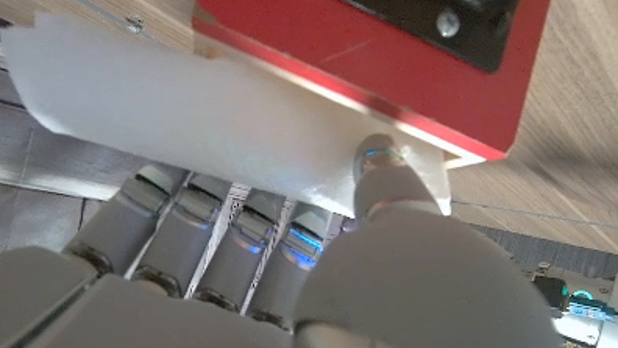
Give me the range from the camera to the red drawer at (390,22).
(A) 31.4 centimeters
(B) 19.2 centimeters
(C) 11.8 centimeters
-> (C) 11.8 centimeters
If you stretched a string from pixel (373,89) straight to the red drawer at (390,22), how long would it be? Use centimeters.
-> 1.9 centimeters
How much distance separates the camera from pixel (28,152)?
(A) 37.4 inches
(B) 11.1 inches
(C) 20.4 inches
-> (C) 20.4 inches
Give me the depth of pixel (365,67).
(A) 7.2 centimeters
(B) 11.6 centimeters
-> (B) 11.6 centimeters
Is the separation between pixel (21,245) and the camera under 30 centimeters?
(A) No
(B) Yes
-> (A) No
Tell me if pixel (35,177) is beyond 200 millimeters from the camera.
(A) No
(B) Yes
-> (B) Yes
